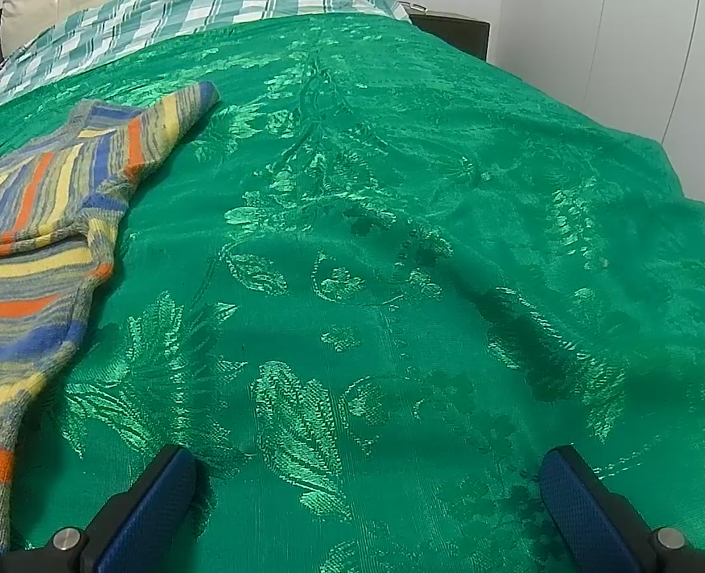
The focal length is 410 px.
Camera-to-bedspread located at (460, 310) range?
About 4.9 in from the camera.

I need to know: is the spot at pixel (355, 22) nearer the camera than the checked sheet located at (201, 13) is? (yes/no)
Yes.

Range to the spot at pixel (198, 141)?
Around 9.1 in.

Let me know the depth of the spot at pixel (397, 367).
It's about 4.3 in away.

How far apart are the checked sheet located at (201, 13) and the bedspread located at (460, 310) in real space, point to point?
They're about 47.5 in apart.

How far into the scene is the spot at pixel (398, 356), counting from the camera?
4.4 in from the camera.

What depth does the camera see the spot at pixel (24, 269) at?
6.0 in, roughly.

